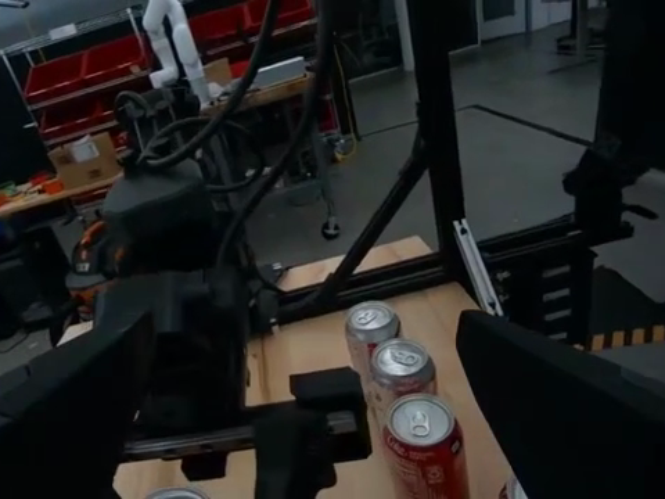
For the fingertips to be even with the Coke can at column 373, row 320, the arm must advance 0.350 m.
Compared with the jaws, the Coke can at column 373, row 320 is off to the right.
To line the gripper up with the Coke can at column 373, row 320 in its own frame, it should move 0.104 m right and 0.187 m down.
